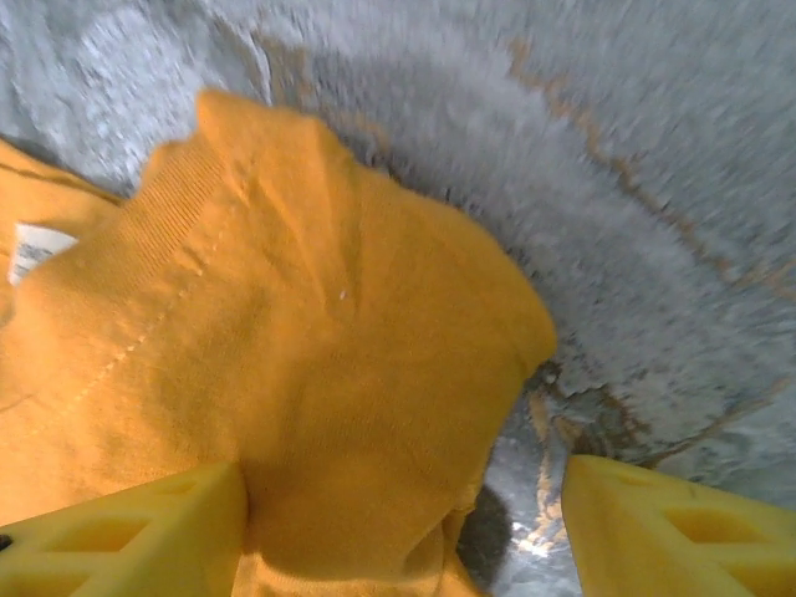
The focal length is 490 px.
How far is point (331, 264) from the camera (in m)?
0.087
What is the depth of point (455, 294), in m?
0.084
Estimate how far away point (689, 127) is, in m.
0.078
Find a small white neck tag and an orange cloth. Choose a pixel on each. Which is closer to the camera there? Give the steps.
Small white neck tag: at (40, 243), depth: about 13.0 cm
Orange cloth: at (282, 314), depth: about 8.9 cm
Compare the depths: 8.9 < 13.0
Closer: orange cloth
